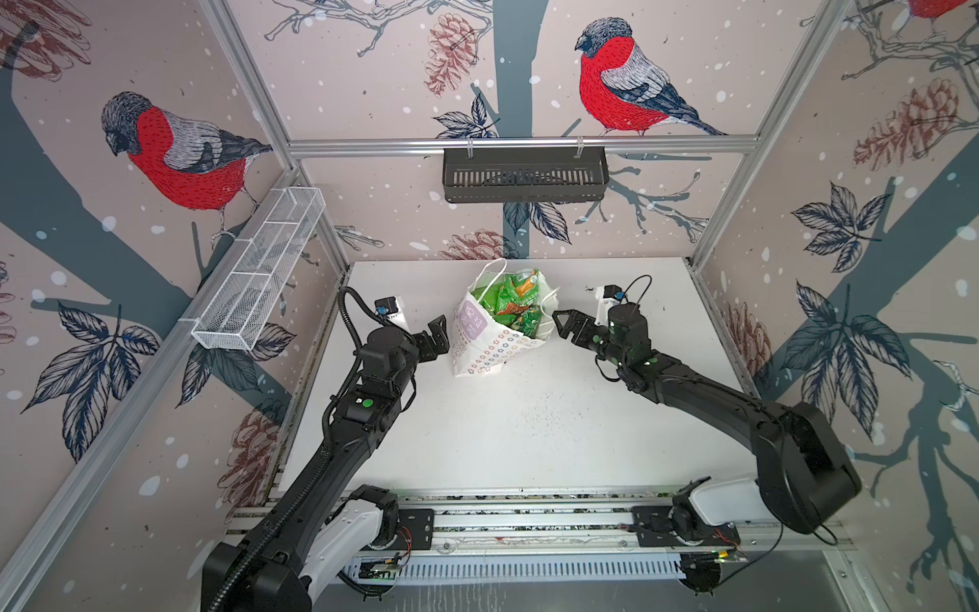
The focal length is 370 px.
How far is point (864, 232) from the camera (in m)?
0.67
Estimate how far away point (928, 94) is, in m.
0.56
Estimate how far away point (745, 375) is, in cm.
101.8
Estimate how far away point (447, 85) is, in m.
0.87
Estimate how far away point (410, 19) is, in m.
0.77
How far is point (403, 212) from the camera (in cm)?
112.0
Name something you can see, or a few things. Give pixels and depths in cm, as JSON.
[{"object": "aluminium frame crossbar", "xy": [301, 146], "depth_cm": 93.5}, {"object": "black hanging wire basket", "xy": [495, 175], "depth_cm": 107.6}]
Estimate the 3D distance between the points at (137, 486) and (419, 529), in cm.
46.6
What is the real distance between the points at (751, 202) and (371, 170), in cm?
104.1
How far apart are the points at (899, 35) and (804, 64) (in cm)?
18.7
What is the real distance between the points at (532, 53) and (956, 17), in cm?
66.2
